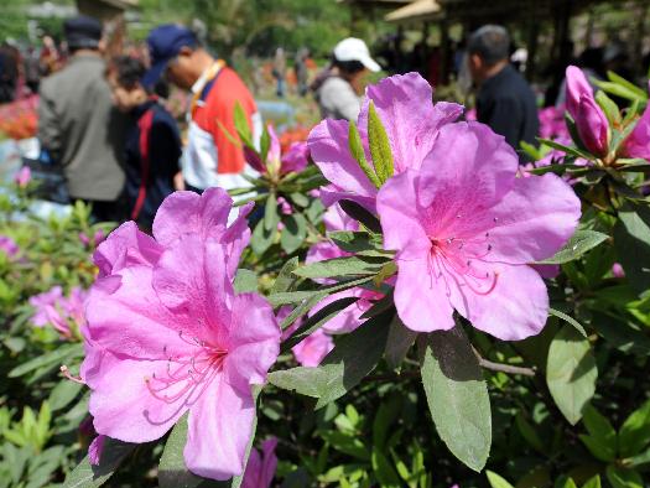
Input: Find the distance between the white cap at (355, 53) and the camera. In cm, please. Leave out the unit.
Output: 457.8
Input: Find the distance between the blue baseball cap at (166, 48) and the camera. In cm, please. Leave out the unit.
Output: 369.3
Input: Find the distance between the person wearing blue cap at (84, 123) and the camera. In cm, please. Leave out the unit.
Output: 434.3
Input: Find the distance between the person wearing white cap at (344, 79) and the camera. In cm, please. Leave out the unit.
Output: 467.3
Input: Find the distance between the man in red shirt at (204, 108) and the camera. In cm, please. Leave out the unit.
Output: 356.8
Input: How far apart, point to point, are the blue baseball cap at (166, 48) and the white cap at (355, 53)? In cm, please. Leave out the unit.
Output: 118.9
